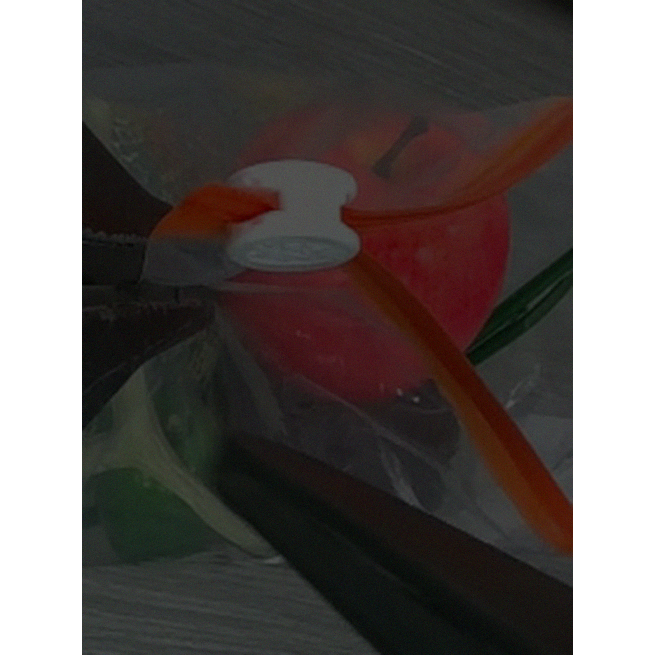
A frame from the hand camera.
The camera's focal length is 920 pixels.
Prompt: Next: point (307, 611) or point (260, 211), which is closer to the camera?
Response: Point (260, 211)

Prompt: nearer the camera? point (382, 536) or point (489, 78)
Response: Point (382, 536)

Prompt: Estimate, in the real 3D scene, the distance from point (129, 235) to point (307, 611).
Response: 30.9 cm

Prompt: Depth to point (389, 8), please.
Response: 40.5 cm

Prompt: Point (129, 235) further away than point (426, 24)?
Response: No

